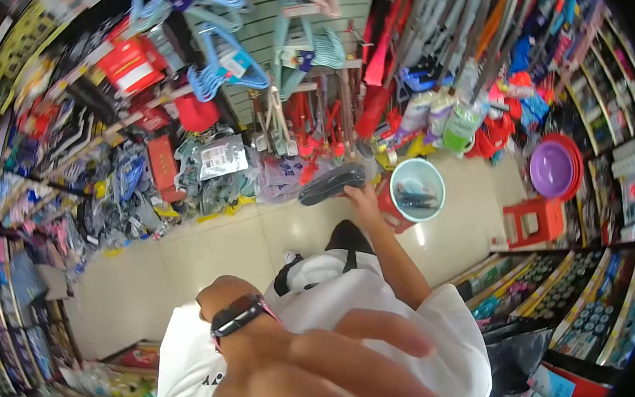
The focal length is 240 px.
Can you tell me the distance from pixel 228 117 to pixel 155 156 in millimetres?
434

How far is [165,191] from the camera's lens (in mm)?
1034

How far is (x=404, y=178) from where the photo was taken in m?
1.251

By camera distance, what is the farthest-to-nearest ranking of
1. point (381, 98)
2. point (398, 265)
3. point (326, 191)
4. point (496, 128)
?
1. point (496, 128)
2. point (381, 98)
3. point (326, 191)
4. point (398, 265)

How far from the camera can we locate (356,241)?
35.20 inches

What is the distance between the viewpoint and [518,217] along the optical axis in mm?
1473

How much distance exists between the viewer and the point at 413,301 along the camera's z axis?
0.384m

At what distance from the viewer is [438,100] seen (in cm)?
95.1

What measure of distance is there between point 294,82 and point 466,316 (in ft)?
2.688

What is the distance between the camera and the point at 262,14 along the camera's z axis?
1.823 ft

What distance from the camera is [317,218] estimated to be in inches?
65.18

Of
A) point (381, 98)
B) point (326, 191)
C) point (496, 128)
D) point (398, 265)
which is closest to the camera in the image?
point (398, 265)

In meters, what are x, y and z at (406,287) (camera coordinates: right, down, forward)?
(0.171, 0.166, 0.409)

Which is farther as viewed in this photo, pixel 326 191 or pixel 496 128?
pixel 496 128

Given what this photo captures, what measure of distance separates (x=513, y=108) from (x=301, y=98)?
174.3 centimetres

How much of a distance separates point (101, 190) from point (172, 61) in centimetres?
115.1

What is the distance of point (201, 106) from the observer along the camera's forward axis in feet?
2.601

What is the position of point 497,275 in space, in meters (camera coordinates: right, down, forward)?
(1.311, 0.541, 1.291)

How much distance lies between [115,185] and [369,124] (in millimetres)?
1411

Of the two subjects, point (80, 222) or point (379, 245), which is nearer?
point (379, 245)

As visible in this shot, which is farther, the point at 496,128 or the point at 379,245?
the point at 496,128

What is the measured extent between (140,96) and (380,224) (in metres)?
0.993

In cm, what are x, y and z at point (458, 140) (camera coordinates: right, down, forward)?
(75.8, -30.5, 109.2)
